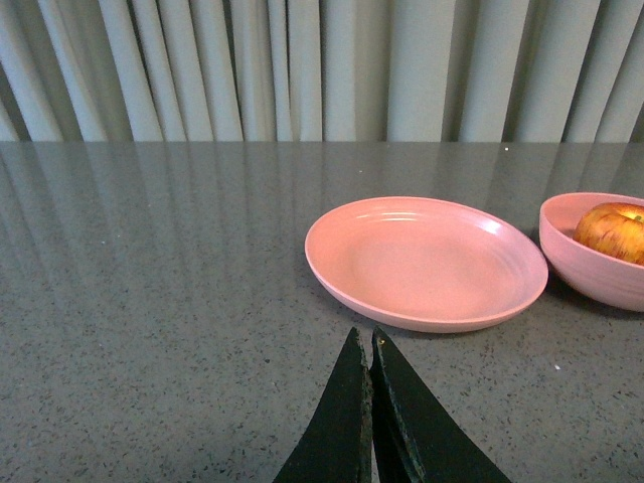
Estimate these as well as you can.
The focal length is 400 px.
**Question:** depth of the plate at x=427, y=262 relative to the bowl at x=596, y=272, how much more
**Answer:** 80 mm

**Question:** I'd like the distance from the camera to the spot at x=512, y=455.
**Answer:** 202 mm

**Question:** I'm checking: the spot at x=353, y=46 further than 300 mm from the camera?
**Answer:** yep

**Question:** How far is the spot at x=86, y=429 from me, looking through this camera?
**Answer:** 215 mm

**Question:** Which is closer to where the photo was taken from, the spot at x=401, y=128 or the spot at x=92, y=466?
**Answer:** the spot at x=92, y=466

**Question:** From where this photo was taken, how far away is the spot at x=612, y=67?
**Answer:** 627 mm

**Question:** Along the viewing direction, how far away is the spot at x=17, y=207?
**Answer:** 466 mm

